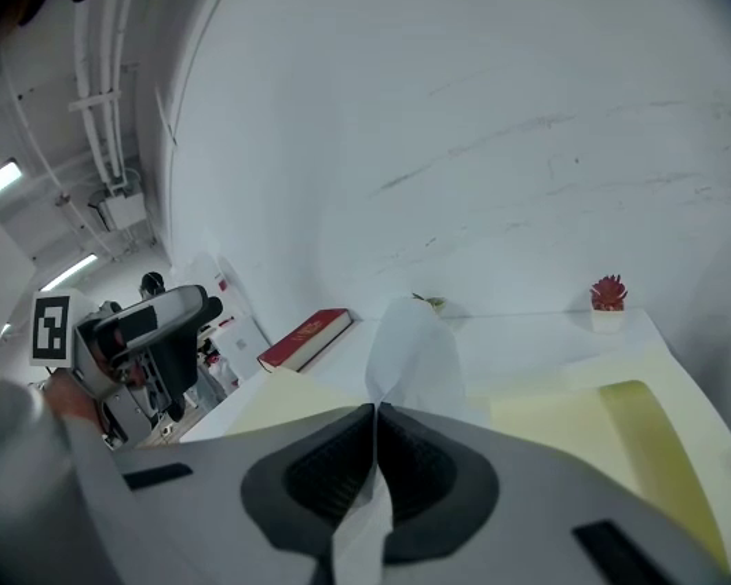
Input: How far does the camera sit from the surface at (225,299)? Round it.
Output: 117 cm
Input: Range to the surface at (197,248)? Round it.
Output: 148 cm
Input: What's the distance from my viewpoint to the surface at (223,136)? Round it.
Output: 60 cm
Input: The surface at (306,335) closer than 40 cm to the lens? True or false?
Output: false
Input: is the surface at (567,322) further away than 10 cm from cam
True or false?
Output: true
